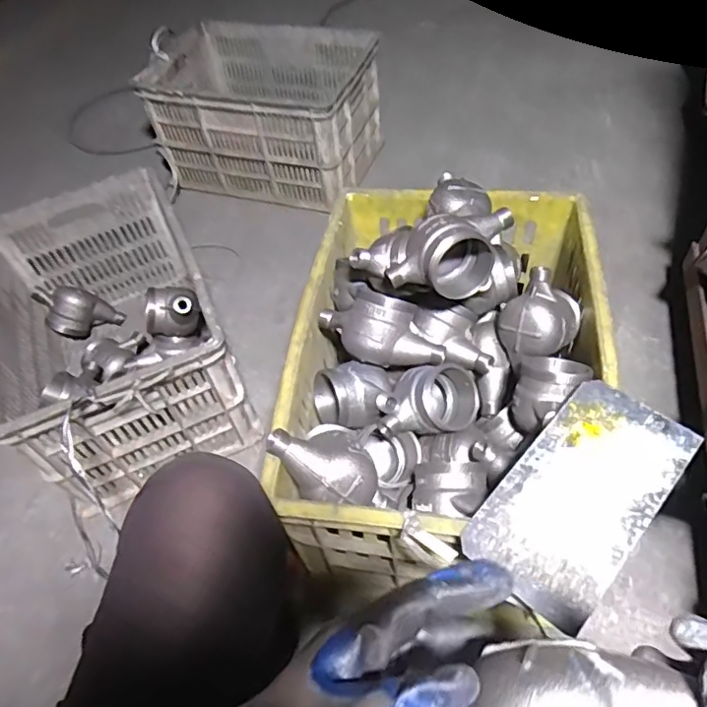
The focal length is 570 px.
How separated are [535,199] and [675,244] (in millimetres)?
513

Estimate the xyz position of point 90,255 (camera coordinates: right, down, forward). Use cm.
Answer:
(-50.4, -18.7, 108.5)

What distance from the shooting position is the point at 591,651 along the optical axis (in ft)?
0.892

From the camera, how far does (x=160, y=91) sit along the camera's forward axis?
1.164m

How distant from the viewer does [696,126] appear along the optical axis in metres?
1.222

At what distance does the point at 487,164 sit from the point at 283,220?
53.7cm

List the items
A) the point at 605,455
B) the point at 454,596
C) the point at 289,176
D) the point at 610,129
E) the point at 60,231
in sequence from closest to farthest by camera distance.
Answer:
1. the point at 454,596
2. the point at 605,455
3. the point at 60,231
4. the point at 289,176
5. the point at 610,129

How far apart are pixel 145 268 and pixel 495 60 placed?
1121mm

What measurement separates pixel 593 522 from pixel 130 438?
0.635 meters

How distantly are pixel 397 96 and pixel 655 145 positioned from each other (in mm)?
648

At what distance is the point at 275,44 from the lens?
1.334m

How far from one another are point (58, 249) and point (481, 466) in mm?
864

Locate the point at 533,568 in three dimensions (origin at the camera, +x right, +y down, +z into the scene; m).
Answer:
(0.155, 0.186, 0.491)

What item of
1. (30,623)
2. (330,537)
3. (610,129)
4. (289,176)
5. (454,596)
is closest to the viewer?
(454,596)

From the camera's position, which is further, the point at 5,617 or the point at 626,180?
the point at 626,180

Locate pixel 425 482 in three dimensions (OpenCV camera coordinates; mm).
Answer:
(77, 137, 602)

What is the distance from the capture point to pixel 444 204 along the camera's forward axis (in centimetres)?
73.1

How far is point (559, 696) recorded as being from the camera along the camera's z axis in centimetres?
25.0

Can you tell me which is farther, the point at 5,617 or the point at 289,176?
the point at 289,176

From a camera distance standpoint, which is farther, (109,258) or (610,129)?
(610,129)

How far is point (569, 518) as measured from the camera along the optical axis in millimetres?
516

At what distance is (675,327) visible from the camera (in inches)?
39.68

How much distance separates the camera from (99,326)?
43.46 inches
